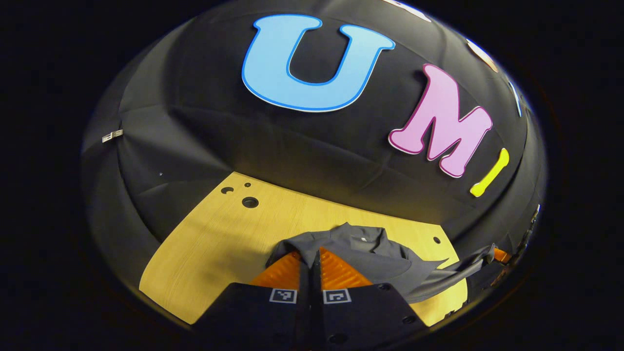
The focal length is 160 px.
Input: From this vantage point, how far off is the grey polo shirt at pixel (x=375, y=242)?
Output: 44.1 cm
Input: From this vantage point, how far off is the wooden table at pixel (x=214, y=239)?
Output: 30.6 cm
Input: From this vantage point, how far off is the point at (x=271, y=96)?
Output: 30.4 cm
Input: From this vantage point, how far off is the point at (x=261, y=168)?
Output: 49.8 cm
Input: From this vantage point, how far off is the point at (x=264, y=265)?
Output: 29.6 cm
Input: From this vantage point, how far off is the point at (x=271, y=196)?
Output: 51.4 cm
